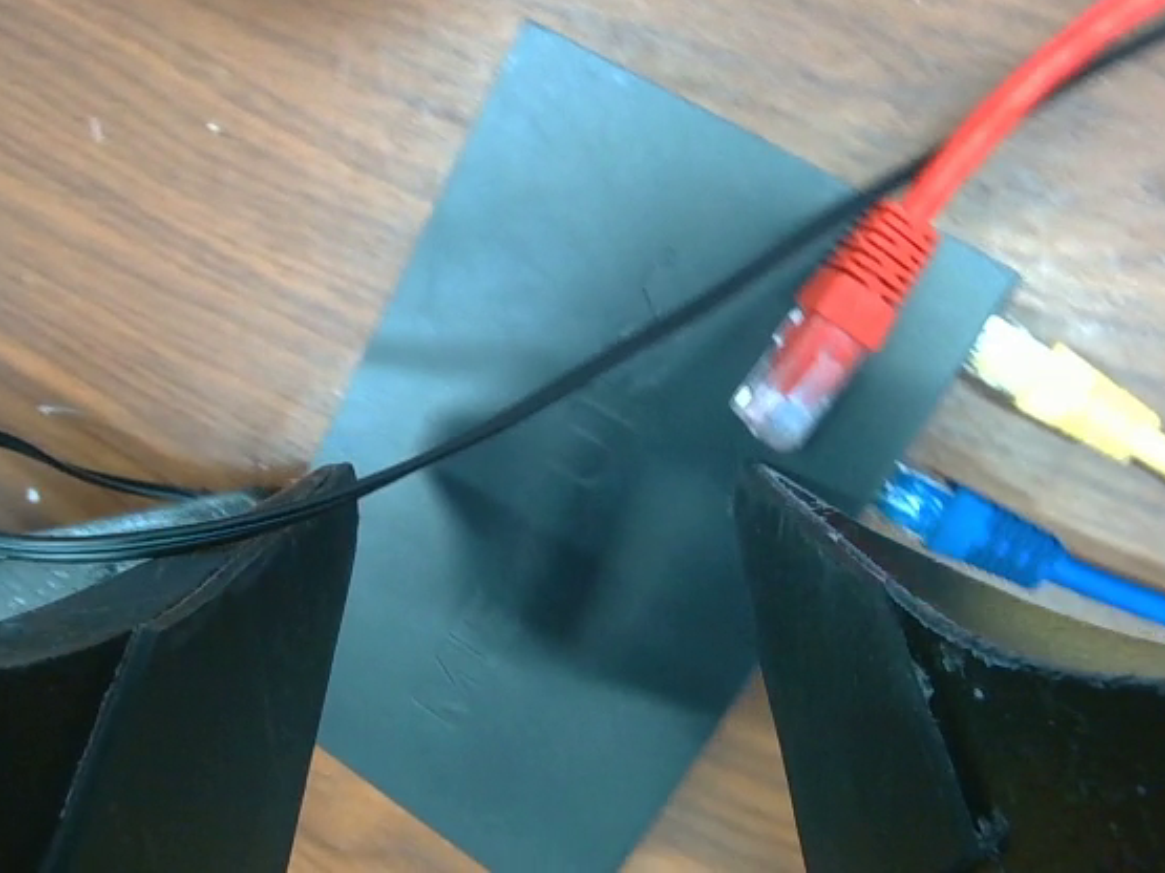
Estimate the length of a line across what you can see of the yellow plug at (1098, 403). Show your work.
Physical size ≈ 1.3 cm
Edge pixels: (1080, 441), (1110, 381)
Size in pixels = √((1110 − 1080)² + (441 − 381)²) = 67 px
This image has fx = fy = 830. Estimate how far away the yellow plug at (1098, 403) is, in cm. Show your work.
Depth = focal length × physical size ÷ size in pixels = 830 × 1.3 ÷ 67 = 16.1 cm
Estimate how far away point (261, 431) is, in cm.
20.9
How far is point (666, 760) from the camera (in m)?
0.16
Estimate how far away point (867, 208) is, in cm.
14.1
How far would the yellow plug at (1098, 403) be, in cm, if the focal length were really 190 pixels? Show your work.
Depth = focal length × physical size ÷ size in pixels = 190 × 1.3 ÷ 67 = 3.7 cm
